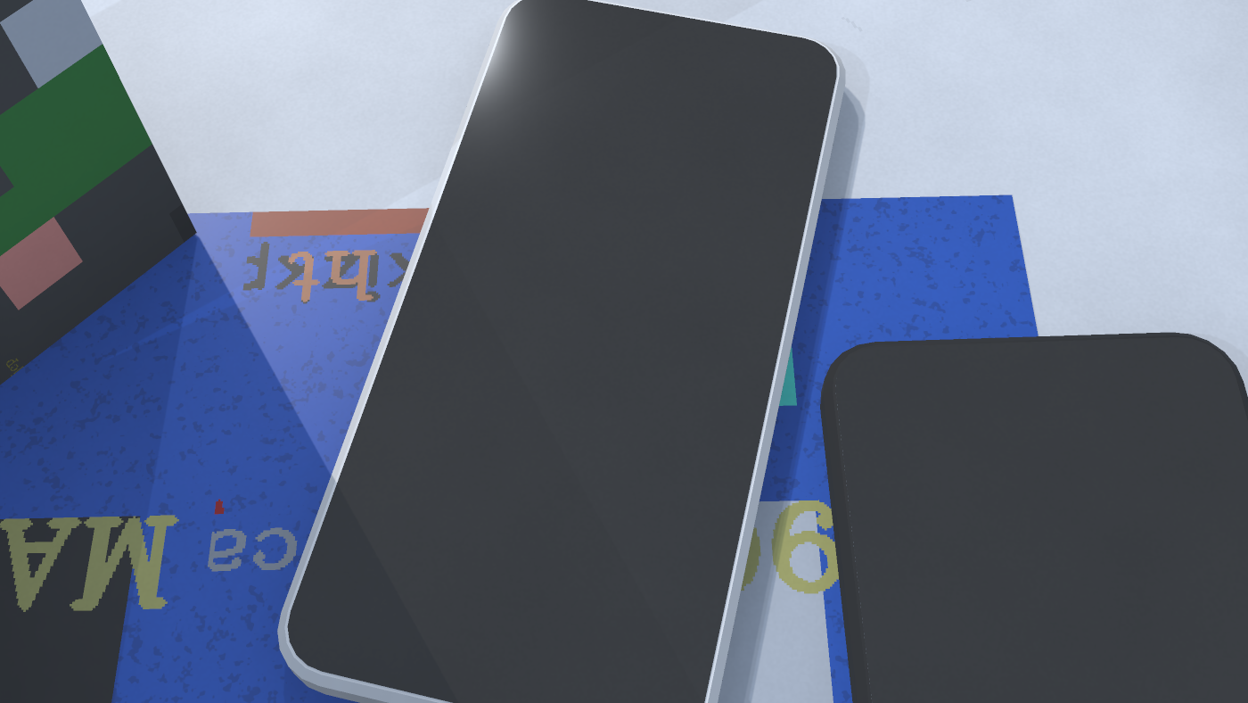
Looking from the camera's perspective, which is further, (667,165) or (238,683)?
(667,165)

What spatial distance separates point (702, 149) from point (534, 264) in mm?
41

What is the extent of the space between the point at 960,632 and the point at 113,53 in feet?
0.682

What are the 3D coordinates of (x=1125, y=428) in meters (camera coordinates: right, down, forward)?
(0.087, 0.013, 0.244)

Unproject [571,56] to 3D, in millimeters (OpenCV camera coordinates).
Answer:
(-11, -60, 285)

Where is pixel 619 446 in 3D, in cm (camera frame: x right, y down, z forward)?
(-0.1, 1.6, 24.3)

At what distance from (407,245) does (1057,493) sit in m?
0.129

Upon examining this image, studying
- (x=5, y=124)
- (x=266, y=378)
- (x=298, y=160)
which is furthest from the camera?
(x=298, y=160)

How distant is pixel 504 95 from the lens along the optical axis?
0.919 ft

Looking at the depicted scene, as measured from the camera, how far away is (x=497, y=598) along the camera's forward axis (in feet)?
0.755

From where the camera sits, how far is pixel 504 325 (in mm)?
255

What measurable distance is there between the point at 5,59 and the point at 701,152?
0.124 m

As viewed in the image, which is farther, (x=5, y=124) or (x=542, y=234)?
(x=542, y=234)

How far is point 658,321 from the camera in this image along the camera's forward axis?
255mm

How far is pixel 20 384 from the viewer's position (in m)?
0.259

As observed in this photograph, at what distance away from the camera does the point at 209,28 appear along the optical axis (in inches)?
11.83

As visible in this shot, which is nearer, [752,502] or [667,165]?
[752,502]

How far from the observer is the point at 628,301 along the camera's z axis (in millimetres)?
257

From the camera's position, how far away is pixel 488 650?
0.741 ft

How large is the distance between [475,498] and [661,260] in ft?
0.189

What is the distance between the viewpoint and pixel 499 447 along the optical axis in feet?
0.798

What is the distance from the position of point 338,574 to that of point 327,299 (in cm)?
5.9

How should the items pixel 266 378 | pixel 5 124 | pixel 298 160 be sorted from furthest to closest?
1. pixel 298 160
2. pixel 266 378
3. pixel 5 124
